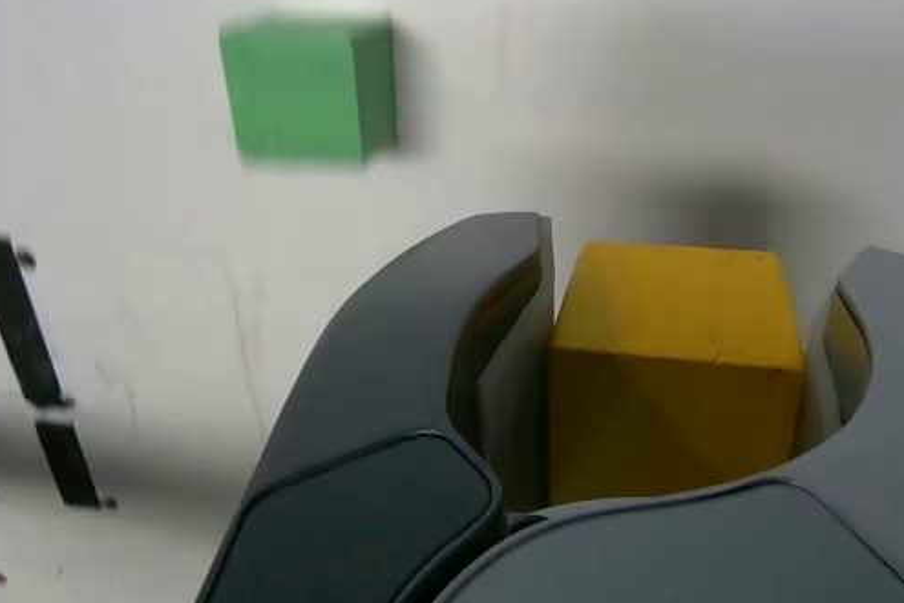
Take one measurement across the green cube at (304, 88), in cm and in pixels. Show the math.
Actual size ≈ 5.4 cm
Opposite edges: (227, 88), (395, 88)
Size in the image = 395 − 227 = 168 px
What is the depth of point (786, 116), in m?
0.236
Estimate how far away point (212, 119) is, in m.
0.258
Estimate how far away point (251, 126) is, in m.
0.215
